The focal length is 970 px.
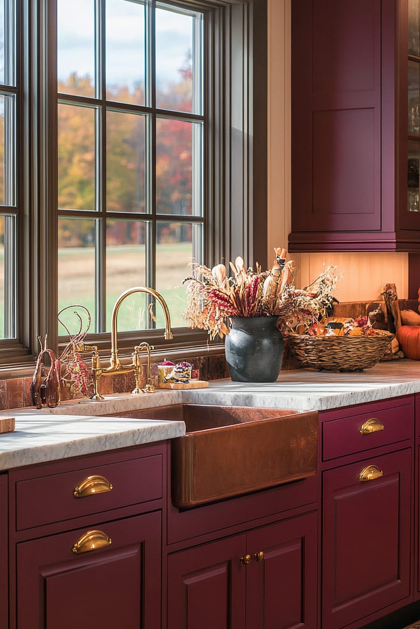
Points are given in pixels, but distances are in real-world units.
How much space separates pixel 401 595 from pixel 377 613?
0.57ft

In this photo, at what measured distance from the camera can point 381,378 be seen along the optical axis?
11.9 feet

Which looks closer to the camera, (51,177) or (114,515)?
(114,515)

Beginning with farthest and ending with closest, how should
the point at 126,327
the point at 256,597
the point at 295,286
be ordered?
the point at 295,286
the point at 126,327
the point at 256,597

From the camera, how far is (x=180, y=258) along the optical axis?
3.73m

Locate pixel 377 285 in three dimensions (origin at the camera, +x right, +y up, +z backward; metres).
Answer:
(0.79, 0.14, -4.61)

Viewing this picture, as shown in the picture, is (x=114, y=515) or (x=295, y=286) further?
(x=295, y=286)

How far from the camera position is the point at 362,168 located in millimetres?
3985

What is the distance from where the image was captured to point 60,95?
321cm

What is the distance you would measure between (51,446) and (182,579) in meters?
0.63

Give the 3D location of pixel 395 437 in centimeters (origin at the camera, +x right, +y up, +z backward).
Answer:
(66, -44, -347)

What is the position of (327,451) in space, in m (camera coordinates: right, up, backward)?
(0.38, -0.44, -3.14)

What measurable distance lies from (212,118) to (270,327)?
0.93 metres

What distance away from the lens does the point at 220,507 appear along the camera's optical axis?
2724 mm

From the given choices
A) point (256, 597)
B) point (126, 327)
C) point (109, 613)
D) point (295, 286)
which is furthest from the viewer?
point (295, 286)

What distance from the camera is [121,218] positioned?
345cm

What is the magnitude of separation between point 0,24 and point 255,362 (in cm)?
142

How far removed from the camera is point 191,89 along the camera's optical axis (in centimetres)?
378

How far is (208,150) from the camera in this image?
3836 millimetres

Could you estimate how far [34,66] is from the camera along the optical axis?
3.06 m

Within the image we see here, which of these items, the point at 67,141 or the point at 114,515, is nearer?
the point at 114,515

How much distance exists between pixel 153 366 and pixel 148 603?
109cm

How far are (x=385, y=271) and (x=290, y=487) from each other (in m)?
1.93
